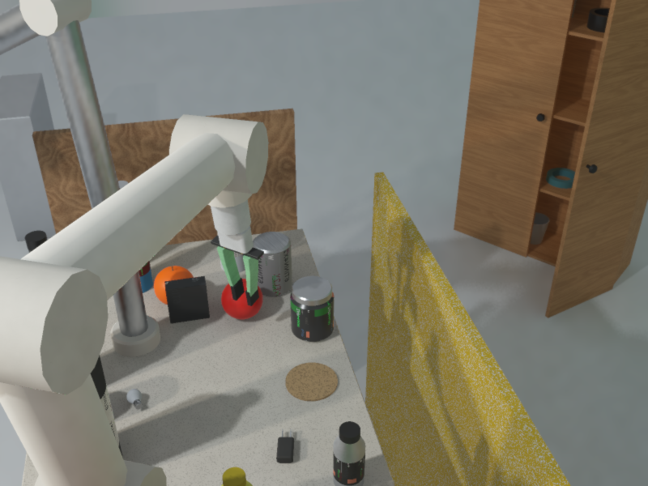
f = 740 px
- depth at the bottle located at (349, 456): 103 cm
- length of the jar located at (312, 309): 12 cm
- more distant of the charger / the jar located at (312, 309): The jar
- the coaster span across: 9 cm
